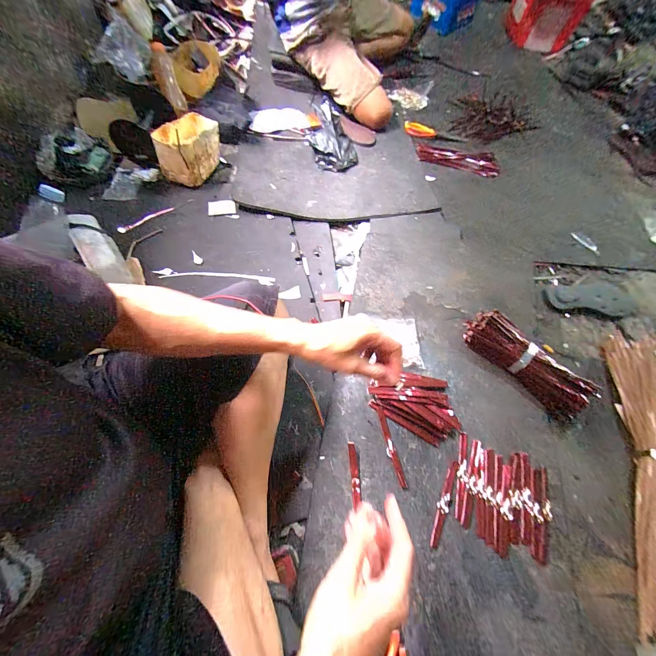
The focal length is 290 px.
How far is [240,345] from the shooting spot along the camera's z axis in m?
0.357

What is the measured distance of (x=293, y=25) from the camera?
999mm

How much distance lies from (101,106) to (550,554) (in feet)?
4.594

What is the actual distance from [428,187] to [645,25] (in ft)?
5.131

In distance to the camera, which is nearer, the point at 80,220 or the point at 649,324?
the point at 80,220

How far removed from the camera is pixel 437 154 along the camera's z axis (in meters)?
1.007

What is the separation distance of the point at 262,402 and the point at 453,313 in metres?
0.482

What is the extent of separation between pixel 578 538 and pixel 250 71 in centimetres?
163.1

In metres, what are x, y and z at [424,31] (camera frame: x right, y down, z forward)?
(0.410, -1.254, 1.233)

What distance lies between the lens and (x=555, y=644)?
41.4 centimetres

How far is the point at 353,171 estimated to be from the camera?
0.960 meters

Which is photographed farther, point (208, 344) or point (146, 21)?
point (146, 21)

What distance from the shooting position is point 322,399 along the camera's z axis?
58.0cm

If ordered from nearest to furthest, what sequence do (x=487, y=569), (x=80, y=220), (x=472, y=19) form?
1. (x=487, y=569)
2. (x=80, y=220)
3. (x=472, y=19)

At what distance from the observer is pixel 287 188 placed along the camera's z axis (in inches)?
34.59

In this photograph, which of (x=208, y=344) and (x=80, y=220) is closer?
(x=208, y=344)

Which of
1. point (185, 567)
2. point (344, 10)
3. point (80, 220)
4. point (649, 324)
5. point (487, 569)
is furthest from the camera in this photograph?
point (344, 10)

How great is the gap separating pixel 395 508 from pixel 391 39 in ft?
5.421

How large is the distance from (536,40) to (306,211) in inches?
60.35

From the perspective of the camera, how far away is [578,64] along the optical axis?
4.255ft

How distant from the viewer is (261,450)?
1.568 feet

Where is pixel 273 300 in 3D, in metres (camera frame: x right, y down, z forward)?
(-0.085, -0.044, 0.453)

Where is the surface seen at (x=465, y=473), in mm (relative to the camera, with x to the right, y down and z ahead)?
(247, 260, 521)
